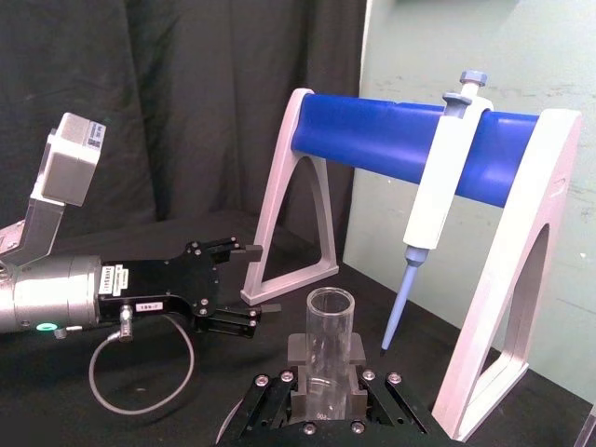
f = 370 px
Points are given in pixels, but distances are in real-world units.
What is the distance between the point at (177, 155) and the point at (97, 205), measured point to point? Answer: ~7.0 inches
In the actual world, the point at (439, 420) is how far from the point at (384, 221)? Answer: ~26.1 inches
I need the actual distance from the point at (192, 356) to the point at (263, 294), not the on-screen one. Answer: ~6.9 inches
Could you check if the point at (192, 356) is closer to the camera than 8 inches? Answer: no
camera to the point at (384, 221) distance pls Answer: ~36.8 inches
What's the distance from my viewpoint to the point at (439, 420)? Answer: ~11.9 inches
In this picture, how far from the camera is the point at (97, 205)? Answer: ~26.9 inches
